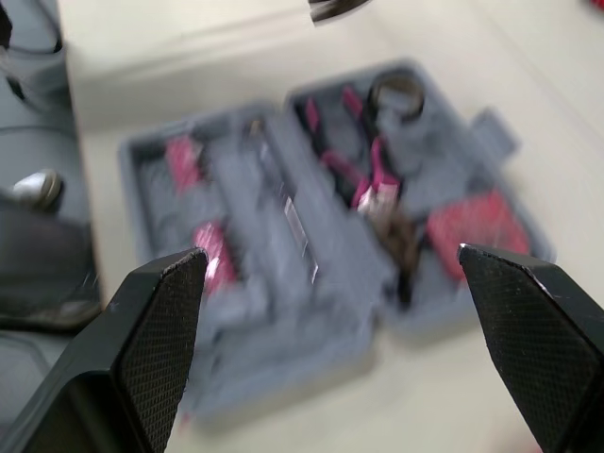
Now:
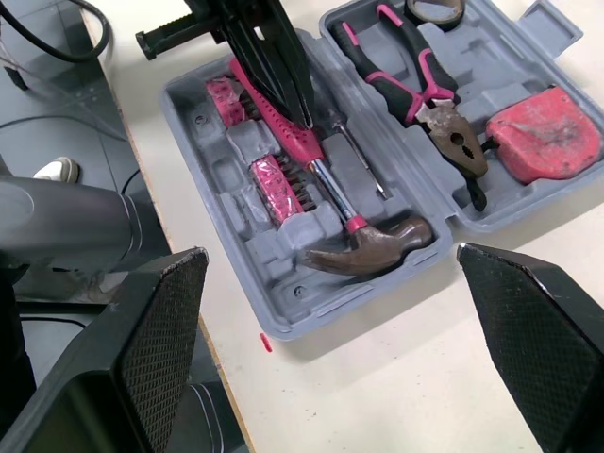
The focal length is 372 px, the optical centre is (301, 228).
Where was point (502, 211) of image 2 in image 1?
[427, 306]
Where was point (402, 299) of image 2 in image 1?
[319, 384]
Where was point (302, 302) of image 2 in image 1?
[217, 375]
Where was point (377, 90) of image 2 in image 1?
[329, 168]
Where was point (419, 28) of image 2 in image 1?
[379, 115]
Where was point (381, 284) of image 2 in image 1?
[296, 368]
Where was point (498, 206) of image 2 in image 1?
[424, 299]
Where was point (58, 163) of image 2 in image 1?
[42, 175]
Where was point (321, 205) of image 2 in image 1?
[254, 276]
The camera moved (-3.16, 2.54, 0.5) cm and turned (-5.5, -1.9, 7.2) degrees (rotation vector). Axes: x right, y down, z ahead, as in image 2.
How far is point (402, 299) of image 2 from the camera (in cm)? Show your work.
Match in image 1: (319, 384)
Lens distortion: small
Without the rotation = (319, 384) rotated by (5.5, 1.9, -7.2) degrees = (347, 340)
Parallax in x = 347 - 402 = -55 px
Pixels from centre = 347 - 301 = 46 px
Depth = (focal length × move right - pixels from centre × move ahead) / parallax = (372 × (-3.16) - 46 × 0.5) / (-55) = (-1175.52 - 23) / (-55) = -1198.52 / (-55) = 21.8 cm
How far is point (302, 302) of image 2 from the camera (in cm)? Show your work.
Match in image 1: (217, 375)
Lens distortion: small
Without the rotation = (217, 375) rotated by (5.5, 1.9, -7.2) degrees = (249, 343)
Parallax in x = 249 - 302 = -53 px
Pixels from centre = 249 - 301 = -52 px
Depth = (focal length × move right - pixels from centre × move ahead) / parallax = (372 × (-3.16) - (-52) × 0.5) / (-53) = (-1175.52 - (-26)) / (-53) = -1149.52 / (-53) = 21.7 cm
